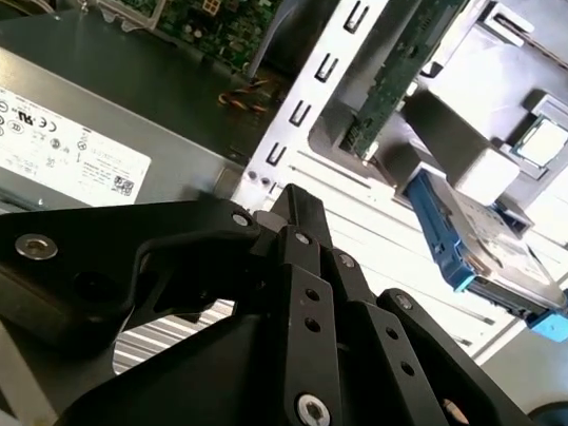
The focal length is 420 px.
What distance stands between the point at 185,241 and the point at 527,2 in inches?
13.10

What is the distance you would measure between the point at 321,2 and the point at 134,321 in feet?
0.491

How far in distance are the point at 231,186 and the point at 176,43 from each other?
162 mm

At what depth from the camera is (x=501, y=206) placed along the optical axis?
36.2 centimetres

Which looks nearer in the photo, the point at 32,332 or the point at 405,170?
the point at 32,332

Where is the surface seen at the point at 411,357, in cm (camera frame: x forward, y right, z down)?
(8.6, 2.7, 3.0)

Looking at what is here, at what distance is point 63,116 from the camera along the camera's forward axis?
20.2 centimetres

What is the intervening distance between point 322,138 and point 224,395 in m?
0.316

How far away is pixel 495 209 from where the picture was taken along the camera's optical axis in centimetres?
37.4

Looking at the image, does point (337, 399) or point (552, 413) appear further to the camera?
point (552, 413)

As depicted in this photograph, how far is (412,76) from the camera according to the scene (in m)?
0.263

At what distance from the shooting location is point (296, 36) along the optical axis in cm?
18.4

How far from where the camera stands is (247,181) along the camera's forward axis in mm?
201

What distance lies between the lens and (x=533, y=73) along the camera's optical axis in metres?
0.331

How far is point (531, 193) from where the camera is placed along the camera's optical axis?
386 mm

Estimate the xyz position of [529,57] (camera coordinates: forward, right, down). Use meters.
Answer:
(0.326, 0.192, -0.122)

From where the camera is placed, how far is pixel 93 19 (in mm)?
277

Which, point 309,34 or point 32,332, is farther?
point 309,34

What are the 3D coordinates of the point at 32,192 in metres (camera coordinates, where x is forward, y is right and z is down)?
(0.223, -0.136, -0.011)

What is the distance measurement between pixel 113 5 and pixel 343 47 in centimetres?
19.8

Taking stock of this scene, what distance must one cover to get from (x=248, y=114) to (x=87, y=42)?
10.2cm

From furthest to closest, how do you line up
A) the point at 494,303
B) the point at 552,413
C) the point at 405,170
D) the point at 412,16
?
the point at 552,413 → the point at 405,170 → the point at 412,16 → the point at 494,303

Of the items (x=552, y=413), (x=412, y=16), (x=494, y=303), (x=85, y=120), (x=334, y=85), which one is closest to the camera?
(x=334, y=85)
